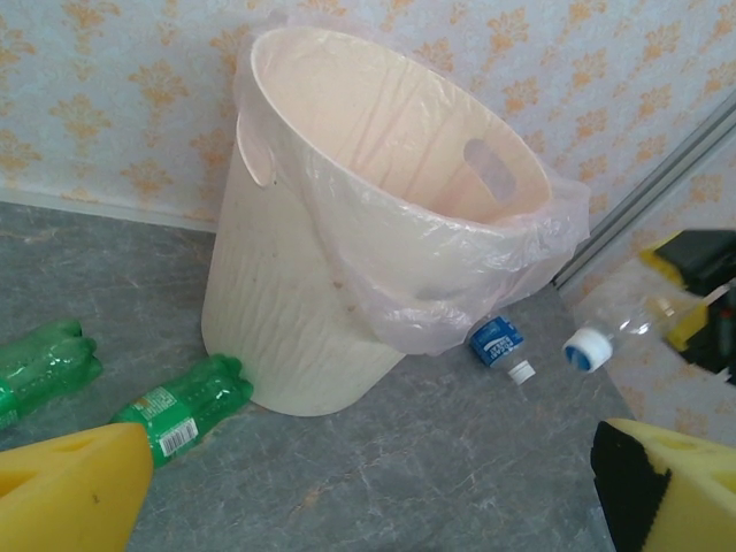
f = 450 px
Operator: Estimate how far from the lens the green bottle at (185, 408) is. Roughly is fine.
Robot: It's 37 centimeters away.
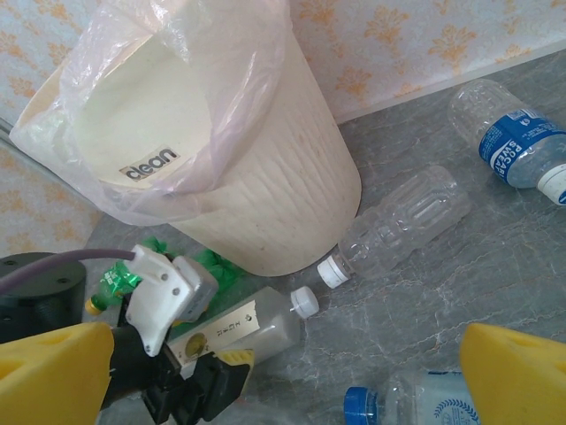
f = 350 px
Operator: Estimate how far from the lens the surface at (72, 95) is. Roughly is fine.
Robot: It's 20 centimeters away.
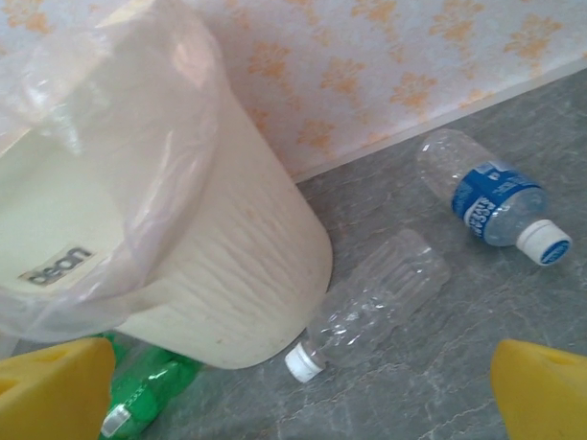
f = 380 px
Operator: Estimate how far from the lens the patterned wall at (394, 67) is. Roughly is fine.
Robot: It's 46 centimeters away.
